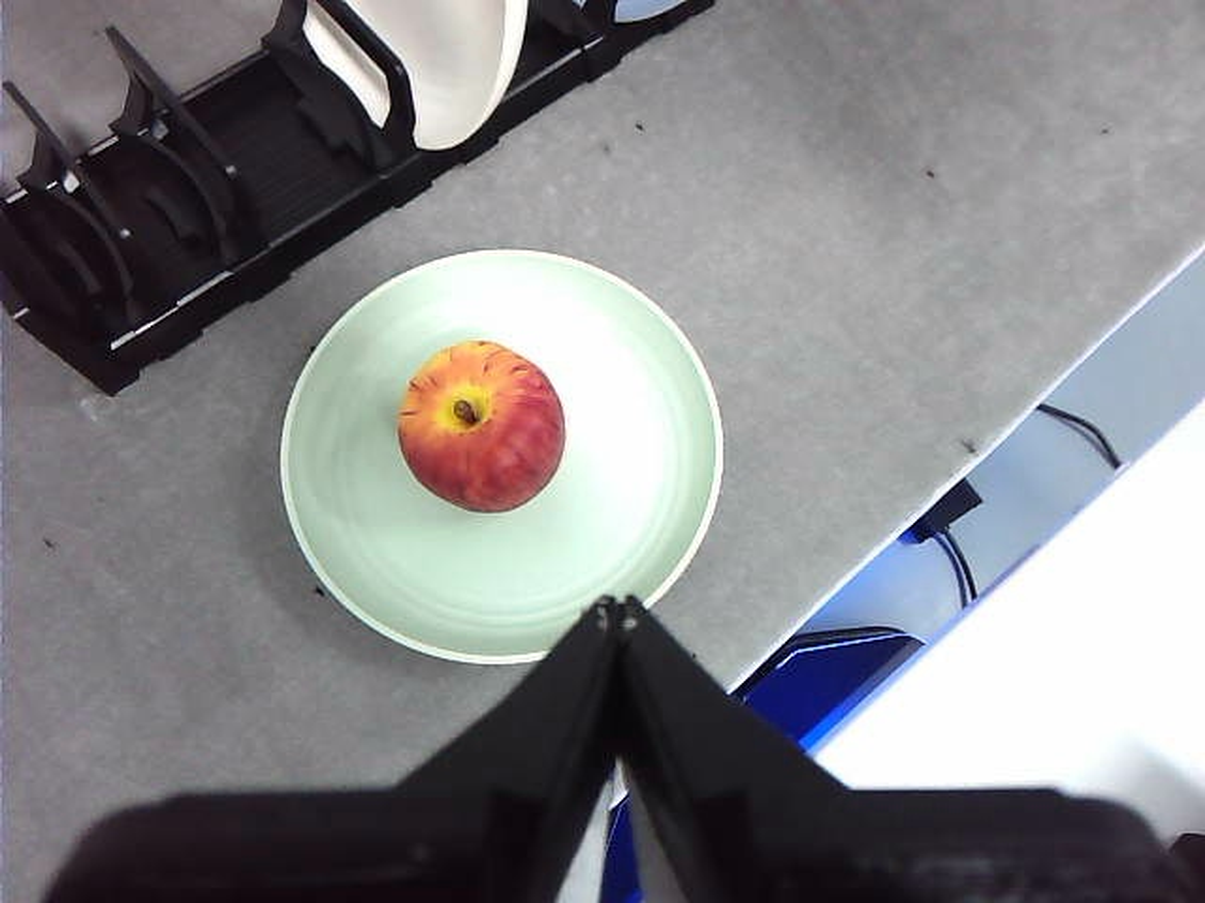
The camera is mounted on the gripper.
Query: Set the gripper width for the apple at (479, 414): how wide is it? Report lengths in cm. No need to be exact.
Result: Around 7 cm, I'd say.
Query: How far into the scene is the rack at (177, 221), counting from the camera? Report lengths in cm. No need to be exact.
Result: Somewhere near 43 cm.
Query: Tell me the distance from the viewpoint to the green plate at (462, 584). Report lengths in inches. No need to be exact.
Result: It's 15 in away.
